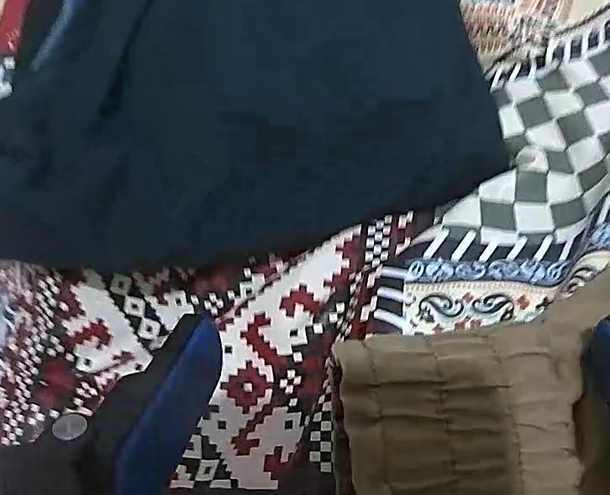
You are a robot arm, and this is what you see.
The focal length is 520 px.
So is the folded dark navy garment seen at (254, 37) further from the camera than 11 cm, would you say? yes
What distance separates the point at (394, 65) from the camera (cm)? 23.3
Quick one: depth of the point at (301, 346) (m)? 0.200
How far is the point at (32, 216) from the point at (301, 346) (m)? 0.129
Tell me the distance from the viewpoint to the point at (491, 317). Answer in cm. 16.1
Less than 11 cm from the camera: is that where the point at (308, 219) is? no
